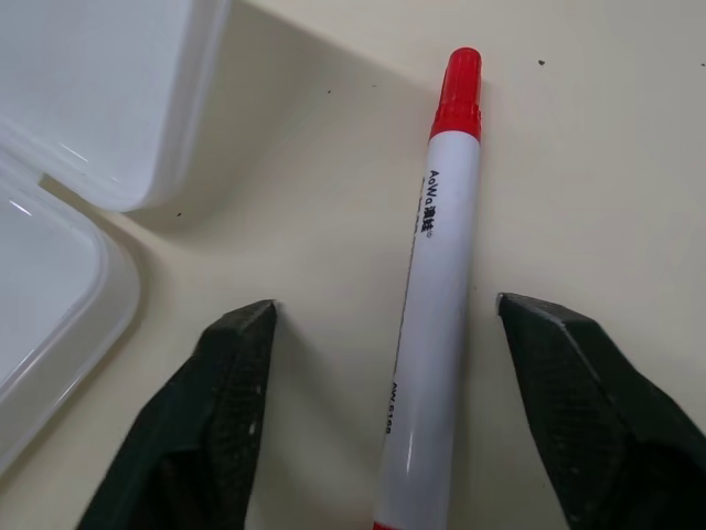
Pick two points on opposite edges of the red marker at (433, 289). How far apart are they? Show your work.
True size ≈ 1.4 cm
Edge pixels: (406, 287), (466, 293)
Size in pixels = sqrt((466 - 406)^2 + (293 - 287)^2) = 60 px
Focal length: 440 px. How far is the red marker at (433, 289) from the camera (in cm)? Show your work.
Distance from the camera = focal length * true size / size in pixels = 440 * 1.4 / 60 = 10.3 cm
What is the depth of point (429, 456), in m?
0.087
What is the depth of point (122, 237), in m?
0.110
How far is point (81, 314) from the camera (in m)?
0.103
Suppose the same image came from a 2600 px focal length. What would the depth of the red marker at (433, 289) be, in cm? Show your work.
Distance from the camera = focal length * true size / size in pixels = 2600 * 1.4 / 60 = 60.7 cm
